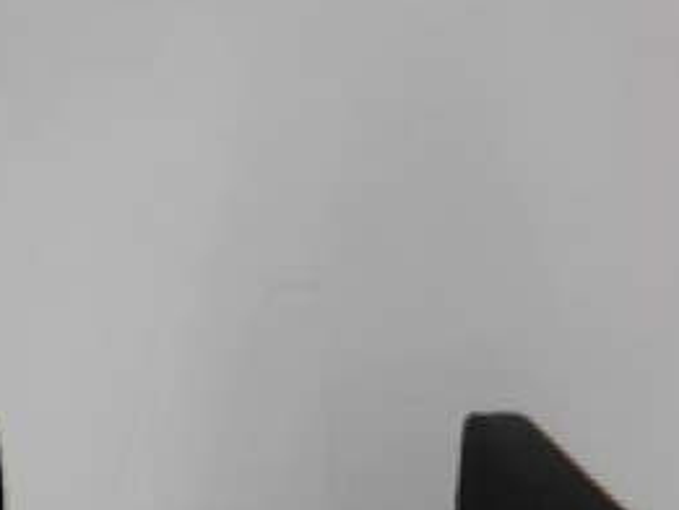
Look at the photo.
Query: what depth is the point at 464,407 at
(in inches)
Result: I'd estimate 14.8 inches.
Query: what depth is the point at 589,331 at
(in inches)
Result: Looks like 15.5 inches.
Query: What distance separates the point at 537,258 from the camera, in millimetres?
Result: Approximately 408 millimetres.
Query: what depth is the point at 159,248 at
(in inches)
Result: Approximately 15.7 inches.
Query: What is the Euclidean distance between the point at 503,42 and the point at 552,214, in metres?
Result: 0.075 metres or so.
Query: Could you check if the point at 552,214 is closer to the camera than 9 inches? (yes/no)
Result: No.
